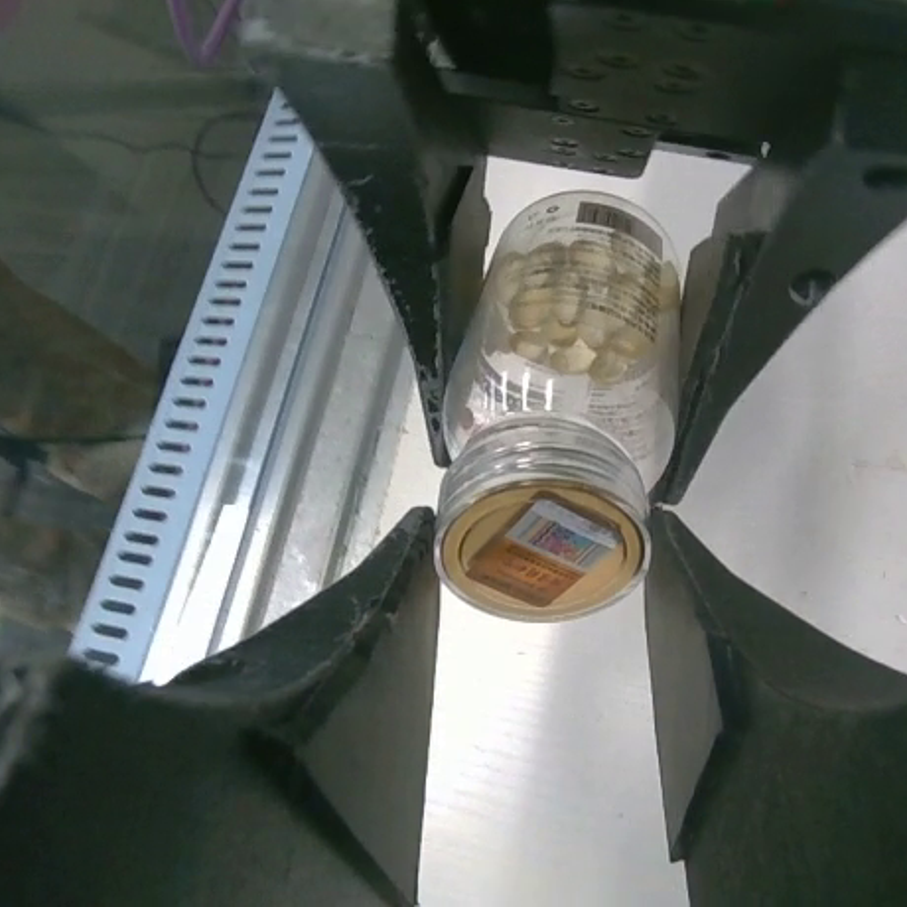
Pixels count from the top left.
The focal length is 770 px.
[INFO] the vial seen at (562,385) aperture needed: 5 cm
[INFO] length (the vial seen at (562,385)): 9 cm
